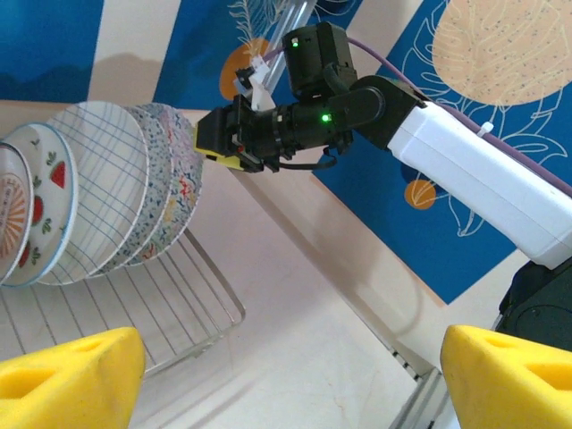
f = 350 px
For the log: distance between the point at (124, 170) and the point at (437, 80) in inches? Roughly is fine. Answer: 22 in
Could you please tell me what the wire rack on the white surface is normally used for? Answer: Holding and drying dishes
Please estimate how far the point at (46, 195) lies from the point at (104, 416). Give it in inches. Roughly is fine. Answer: 17 in
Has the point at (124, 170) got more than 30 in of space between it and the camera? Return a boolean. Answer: false
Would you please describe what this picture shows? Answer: A robot arm with a black gripper reaches towards a row of patterned dishes in a metal wire rack on a white surface, with blue and beige patterned panels behind and yellow gripper fingers at the bottom edge.
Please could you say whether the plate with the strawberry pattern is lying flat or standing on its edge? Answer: Standing on its edge
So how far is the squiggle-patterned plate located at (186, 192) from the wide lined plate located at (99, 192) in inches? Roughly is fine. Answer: 4 in
